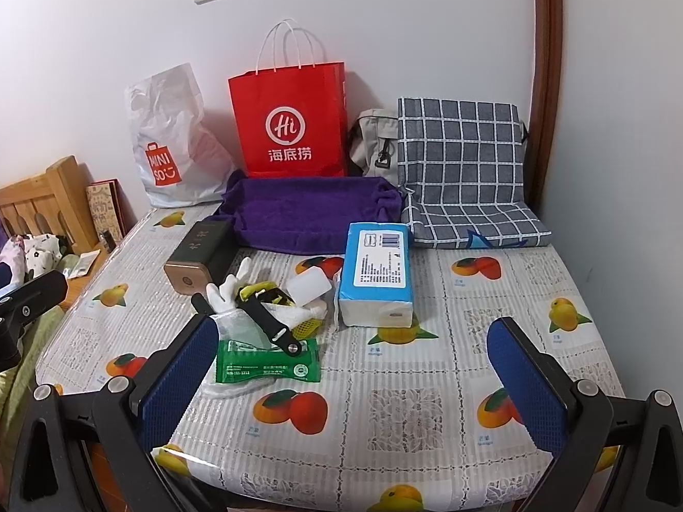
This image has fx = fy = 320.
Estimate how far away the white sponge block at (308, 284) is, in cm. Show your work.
Real size ≈ 5.2 cm
Opposite edges: (290, 296), (325, 275)
Size in pixels = √((325 − 290)² + (296 − 275)²) = 41 px
Depth = focal length × real size / size in pixels = 320 × 5.2 / 41 = 40.6 cm
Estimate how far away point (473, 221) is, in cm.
55.0
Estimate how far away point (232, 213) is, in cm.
62.5
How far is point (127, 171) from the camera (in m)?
0.83
